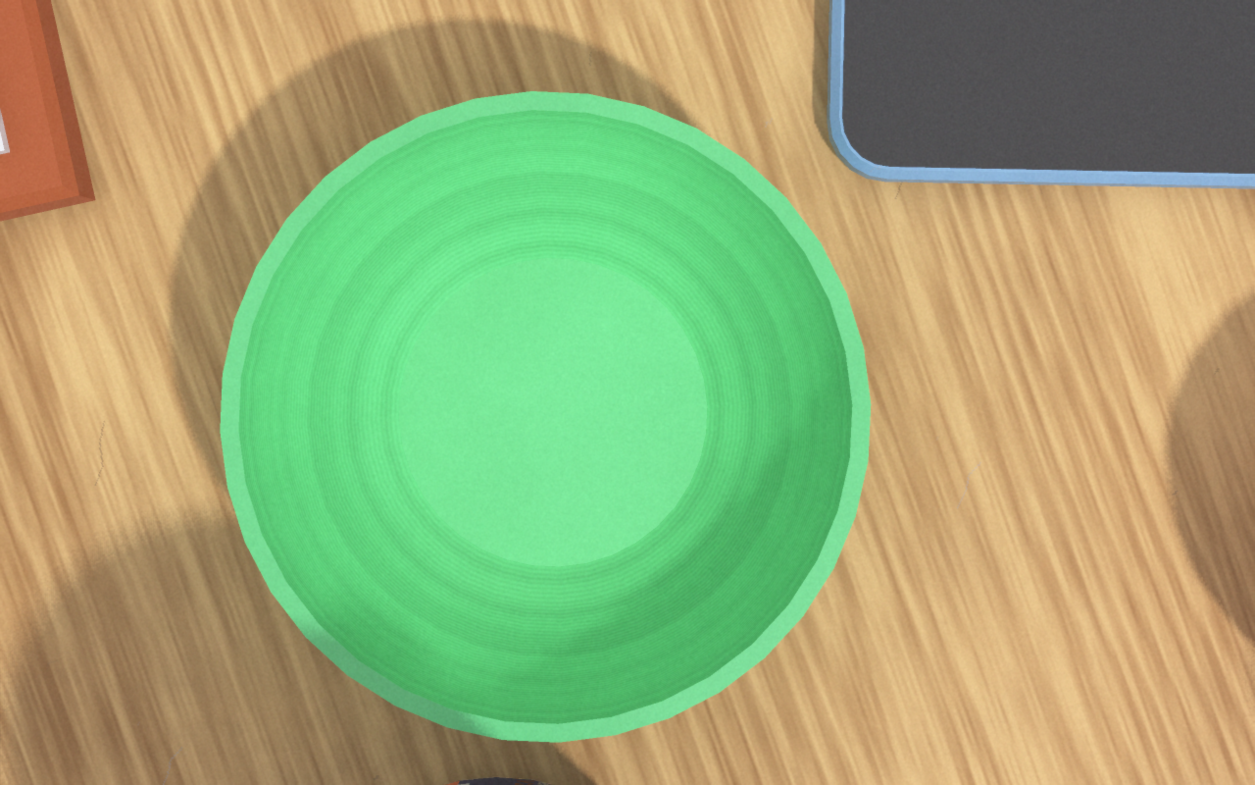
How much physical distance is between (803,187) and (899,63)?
2.8cm

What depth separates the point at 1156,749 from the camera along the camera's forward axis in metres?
0.341

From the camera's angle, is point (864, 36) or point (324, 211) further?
point (864, 36)

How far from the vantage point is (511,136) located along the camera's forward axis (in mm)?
313

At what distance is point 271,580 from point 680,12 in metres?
0.124

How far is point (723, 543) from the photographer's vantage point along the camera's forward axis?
0.328 metres

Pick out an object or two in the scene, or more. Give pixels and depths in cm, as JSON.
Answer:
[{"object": "bowl", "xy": [545, 416], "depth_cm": 33.6}]

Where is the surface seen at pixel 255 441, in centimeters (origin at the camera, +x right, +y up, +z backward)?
(-6.1, -0.8, -31.0)

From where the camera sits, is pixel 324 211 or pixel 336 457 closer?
pixel 324 211

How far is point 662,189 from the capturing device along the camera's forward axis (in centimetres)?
32.1

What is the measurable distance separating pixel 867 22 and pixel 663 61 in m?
0.037

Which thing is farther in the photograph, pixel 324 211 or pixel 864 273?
pixel 864 273

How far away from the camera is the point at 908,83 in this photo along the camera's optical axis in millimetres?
331

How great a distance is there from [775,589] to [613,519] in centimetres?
3.7

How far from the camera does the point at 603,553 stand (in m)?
0.337

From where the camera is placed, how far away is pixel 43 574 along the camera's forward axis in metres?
0.341

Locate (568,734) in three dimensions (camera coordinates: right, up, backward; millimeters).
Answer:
(-10, -55, -306)

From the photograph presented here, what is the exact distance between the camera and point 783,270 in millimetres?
315
